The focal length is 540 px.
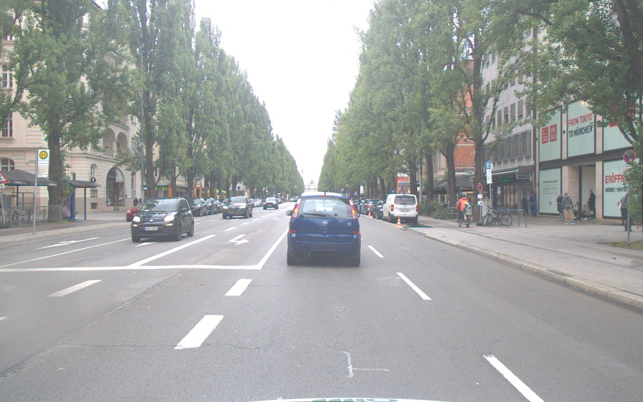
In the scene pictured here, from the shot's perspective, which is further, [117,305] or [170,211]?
[170,211]

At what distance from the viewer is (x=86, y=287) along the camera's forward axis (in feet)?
30.2

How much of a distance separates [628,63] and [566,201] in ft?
52.2

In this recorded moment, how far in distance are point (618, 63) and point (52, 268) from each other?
17.0m

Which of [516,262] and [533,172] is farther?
[533,172]

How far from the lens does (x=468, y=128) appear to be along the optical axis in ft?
111

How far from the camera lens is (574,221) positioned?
31.2 m

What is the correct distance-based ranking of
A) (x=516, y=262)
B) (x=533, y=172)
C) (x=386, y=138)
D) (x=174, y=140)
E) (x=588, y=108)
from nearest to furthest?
(x=516, y=262) → (x=588, y=108) → (x=533, y=172) → (x=174, y=140) → (x=386, y=138)

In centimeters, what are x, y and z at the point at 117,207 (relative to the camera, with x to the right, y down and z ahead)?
(-2379, 111, 6148)

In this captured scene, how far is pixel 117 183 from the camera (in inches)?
2396

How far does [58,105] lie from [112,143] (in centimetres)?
3000

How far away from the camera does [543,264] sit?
41.1ft

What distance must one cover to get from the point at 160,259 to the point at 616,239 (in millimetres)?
16207

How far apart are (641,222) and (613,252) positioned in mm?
1889

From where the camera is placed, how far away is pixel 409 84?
44805 millimetres

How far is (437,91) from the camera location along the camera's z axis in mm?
34865

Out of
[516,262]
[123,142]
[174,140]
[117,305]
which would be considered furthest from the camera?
[123,142]

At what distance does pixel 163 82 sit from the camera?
5329cm

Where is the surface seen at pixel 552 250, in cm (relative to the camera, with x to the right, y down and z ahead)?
(681, 150, 1633)

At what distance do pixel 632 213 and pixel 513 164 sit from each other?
31.7m

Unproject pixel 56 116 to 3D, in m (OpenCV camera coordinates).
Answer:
(-16.70, -4.81, 33.44)

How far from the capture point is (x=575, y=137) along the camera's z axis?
36.1 metres

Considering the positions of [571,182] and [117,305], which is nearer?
[117,305]
